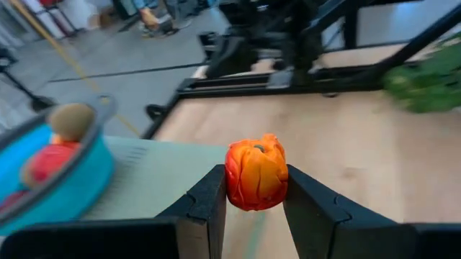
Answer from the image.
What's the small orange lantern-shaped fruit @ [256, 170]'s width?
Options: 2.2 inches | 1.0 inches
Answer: 1.0 inches
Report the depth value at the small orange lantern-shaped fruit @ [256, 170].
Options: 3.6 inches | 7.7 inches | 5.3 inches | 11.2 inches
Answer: 3.6 inches
